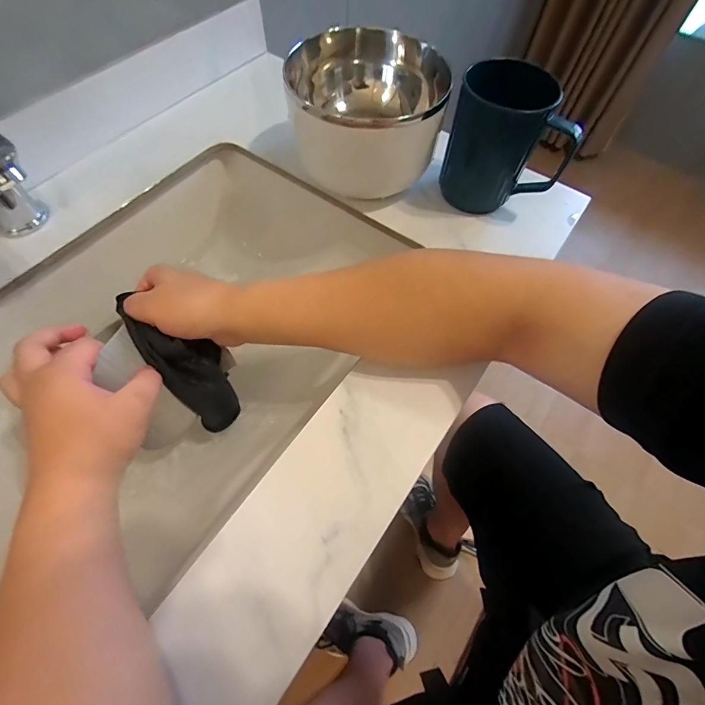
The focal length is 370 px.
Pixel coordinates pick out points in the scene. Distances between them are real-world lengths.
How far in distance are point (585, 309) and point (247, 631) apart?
0.928ft

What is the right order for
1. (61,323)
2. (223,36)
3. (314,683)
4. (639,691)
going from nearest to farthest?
(639,691)
(61,323)
(223,36)
(314,683)

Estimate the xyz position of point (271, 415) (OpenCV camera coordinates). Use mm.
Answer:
(-86, 67, 398)

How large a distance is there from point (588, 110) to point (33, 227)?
79.12 inches

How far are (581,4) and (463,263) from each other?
1.65m

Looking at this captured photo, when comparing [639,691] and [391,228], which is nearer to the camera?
[639,691]

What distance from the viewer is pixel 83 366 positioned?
27.0 centimetres

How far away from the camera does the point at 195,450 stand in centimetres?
38.9

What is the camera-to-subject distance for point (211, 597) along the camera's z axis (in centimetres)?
23.6

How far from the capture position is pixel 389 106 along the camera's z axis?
0.39 m

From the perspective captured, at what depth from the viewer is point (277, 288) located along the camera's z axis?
295 millimetres

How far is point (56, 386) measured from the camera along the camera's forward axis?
0.25 m

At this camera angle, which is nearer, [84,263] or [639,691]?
[639,691]

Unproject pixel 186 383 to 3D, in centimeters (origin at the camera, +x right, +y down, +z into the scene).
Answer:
(-15.0, 2.8, 33.7)

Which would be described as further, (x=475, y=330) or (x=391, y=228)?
(x=391, y=228)

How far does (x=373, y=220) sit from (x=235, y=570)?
1.092 feet

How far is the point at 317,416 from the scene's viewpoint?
11.67 inches

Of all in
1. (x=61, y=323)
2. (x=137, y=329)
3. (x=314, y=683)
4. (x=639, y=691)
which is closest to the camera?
(x=639, y=691)

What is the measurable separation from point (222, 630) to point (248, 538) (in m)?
0.05

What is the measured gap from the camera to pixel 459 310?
0.25 m

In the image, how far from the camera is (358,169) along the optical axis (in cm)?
37.4

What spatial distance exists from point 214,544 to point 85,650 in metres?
0.08

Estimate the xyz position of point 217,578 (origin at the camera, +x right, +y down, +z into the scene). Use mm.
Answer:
(-87, 147, 242)
